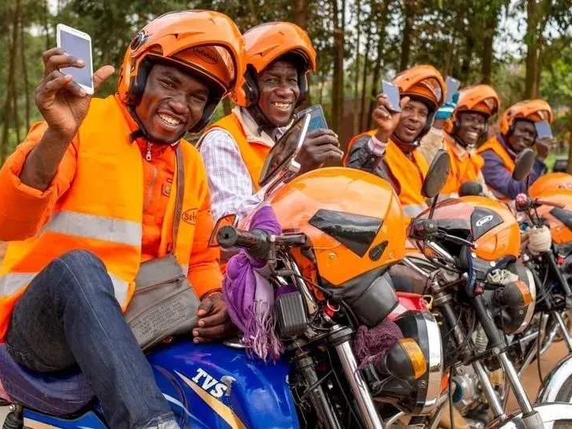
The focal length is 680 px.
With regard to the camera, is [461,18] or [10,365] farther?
[461,18]

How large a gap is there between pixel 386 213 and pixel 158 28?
1136mm

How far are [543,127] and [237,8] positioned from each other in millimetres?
5556

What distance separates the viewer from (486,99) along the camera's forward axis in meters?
5.83

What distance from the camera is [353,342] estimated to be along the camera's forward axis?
7.00ft

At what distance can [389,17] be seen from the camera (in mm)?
14044

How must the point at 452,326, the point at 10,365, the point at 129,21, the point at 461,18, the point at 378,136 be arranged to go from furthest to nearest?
the point at 129,21 > the point at 461,18 > the point at 378,136 > the point at 452,326 > the point at 10,365

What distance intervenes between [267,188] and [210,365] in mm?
577

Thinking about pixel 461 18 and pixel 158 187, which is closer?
pixel 158 187

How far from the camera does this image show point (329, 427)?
2.06 m

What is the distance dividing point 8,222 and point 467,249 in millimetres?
1891

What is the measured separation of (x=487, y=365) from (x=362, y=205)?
1.76 meters

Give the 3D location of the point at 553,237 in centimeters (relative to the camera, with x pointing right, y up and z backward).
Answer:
(171, -15, -447)

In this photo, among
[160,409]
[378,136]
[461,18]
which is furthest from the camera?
[461,18]

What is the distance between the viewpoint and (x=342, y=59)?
1372cm

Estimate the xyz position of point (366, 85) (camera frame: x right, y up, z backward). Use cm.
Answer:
(205, 330, -1760)

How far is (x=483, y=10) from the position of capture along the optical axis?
30.6 feet

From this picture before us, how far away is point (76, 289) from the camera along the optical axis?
2.01m

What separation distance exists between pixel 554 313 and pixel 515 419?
1700mm

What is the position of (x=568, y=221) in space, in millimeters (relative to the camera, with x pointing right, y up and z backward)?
(1796, -43, -4456)

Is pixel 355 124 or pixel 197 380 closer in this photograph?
pixel 197 380

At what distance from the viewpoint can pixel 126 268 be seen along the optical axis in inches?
92.9

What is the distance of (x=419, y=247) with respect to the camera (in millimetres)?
3039
